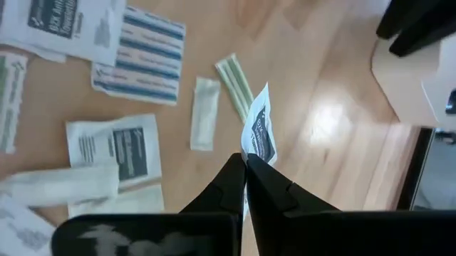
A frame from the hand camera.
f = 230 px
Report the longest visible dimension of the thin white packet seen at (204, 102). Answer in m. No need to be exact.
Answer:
Roughly 0.06 m.
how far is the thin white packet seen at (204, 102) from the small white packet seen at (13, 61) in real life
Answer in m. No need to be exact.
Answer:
Roughly 0.12 m.
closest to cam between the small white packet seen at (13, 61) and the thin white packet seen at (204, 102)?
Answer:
The small white packet.
